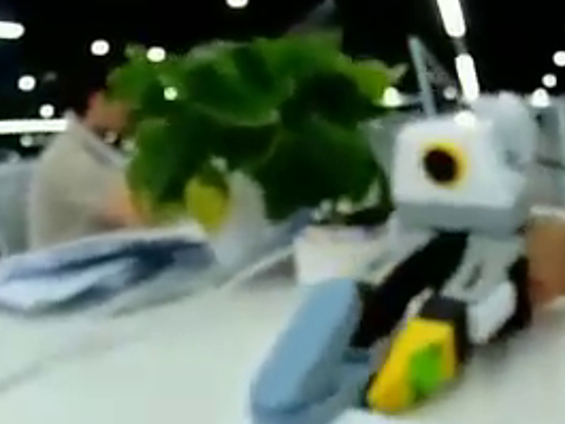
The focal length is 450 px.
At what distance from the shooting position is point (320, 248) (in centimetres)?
41.2

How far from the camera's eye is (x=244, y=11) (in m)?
4.454

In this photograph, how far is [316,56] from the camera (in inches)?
17.50

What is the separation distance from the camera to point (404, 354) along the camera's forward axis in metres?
0.178

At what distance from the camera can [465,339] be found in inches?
7.71

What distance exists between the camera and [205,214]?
463mm

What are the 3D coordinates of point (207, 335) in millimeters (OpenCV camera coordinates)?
(-51, 81, 296)

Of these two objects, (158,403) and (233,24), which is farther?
(233,24)

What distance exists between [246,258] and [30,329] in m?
0.236

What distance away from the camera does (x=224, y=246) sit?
1.687 ft

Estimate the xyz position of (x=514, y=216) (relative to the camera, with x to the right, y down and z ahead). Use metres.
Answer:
(0.132, -0.003, 0.239)

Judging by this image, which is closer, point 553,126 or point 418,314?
point 418,314

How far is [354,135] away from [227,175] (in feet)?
0.411

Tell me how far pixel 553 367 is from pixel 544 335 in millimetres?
51

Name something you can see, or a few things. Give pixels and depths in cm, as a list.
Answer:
- punch (308, 361): 15.7 cm
- green plant (254, 126): 39.4 cm

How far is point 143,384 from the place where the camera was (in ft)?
0.730

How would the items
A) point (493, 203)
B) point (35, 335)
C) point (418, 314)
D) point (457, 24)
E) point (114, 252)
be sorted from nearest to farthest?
point (418, 314) → point (493, 203) → point (35, 335) → point (114, 252) → point (457, 24)

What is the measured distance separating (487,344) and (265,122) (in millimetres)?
233
